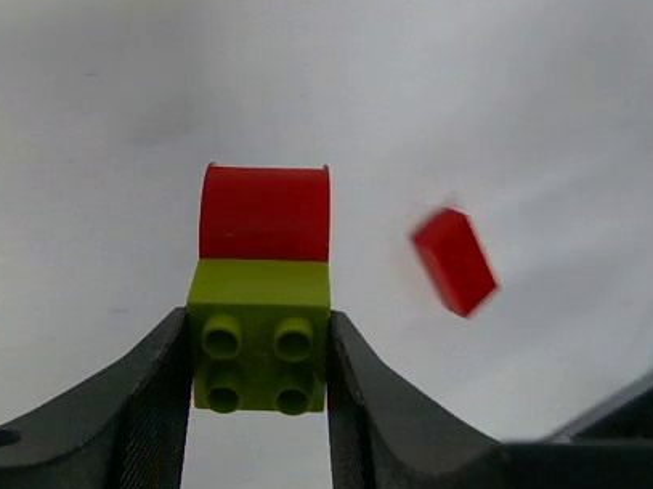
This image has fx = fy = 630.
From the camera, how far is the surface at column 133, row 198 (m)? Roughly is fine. 0.29
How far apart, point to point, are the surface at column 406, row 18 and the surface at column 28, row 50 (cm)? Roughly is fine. 19
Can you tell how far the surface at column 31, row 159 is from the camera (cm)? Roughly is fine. 26
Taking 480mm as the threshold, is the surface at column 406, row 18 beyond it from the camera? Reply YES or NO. NO
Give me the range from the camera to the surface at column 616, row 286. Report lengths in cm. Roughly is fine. 52
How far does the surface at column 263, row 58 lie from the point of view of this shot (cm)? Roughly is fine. 30
